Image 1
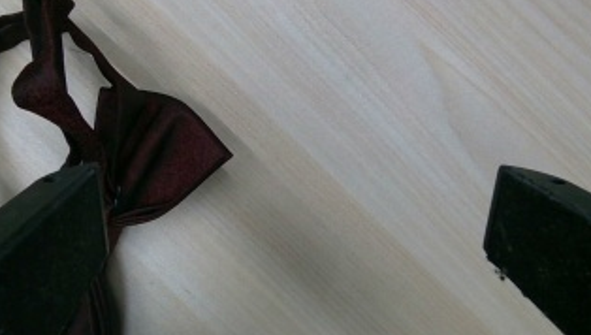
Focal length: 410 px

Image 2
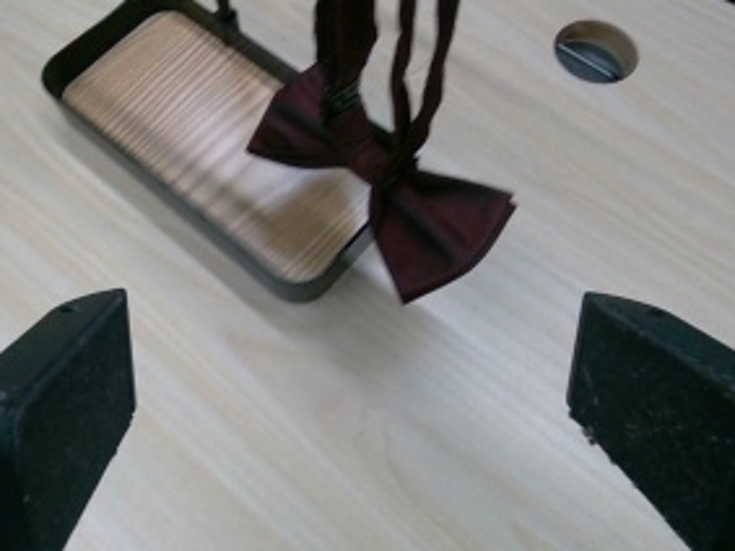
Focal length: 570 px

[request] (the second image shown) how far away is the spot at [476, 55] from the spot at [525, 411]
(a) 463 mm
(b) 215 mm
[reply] (b) 215 mm
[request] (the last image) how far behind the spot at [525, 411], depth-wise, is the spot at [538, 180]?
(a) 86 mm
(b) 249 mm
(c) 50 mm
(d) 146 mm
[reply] (c) 50 mm
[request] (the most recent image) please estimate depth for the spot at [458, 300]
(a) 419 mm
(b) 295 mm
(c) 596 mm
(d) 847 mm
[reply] (b) 295 mm
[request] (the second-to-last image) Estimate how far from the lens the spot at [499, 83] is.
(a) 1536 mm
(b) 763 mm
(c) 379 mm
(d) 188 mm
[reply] (d) 188 mm
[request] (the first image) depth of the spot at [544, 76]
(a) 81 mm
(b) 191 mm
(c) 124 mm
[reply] (b) 191 mm
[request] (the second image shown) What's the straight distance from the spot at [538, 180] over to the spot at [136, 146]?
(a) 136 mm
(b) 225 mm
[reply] (b) 225 mm
